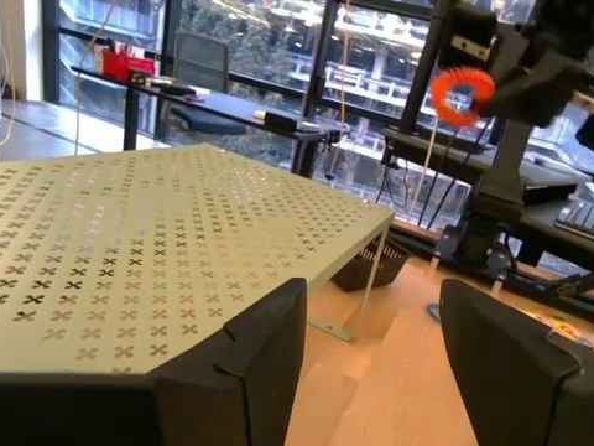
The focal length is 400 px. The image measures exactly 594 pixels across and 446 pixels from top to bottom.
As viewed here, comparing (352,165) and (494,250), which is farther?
(352,165)

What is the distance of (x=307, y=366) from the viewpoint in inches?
15.12

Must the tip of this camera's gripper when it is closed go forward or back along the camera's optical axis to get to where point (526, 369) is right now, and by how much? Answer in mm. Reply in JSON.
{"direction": "back", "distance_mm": 45}

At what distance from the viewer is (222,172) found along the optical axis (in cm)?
37.7

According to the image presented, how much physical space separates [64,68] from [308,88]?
254.4 centimetres

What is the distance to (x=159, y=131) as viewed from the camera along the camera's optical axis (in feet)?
12.29

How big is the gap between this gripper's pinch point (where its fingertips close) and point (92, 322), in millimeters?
112

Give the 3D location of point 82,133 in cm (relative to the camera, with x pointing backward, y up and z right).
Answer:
(-368.2, 78.4, -186.5)

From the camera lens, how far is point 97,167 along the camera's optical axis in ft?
1.05

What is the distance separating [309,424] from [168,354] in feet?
0.70

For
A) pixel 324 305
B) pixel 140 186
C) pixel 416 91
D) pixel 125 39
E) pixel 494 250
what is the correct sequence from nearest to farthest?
1. pixel 140 186
2. pixel 324 305
3. pixel 494 250
4. pixel 416 91
5. pixel 125 39

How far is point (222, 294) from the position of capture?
19.5cm

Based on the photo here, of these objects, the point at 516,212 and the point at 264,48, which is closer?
the point at 516,212

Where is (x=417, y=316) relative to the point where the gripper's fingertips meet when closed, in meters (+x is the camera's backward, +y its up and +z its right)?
(-0.398, -0.101, 0.136)

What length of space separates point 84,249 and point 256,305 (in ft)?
0.51

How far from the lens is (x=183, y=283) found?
7.78 inches

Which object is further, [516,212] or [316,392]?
[516,212]

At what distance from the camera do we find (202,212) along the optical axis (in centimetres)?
28.5

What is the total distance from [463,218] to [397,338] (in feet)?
0.97

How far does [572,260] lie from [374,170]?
2646 millimetres

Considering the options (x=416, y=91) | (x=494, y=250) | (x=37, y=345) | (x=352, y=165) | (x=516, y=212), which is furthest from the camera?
(x=352, y=165)

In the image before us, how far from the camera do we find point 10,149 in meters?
3.14

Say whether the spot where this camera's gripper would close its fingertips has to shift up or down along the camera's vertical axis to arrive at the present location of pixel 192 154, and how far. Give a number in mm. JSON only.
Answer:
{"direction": "up", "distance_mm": 89}

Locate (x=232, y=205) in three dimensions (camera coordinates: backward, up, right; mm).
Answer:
(-310, 13, -48)

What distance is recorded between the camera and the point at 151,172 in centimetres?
33.5

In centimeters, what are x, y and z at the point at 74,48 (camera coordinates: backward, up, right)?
(-412.8, 170.1, -216.0)

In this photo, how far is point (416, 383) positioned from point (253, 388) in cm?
37.3
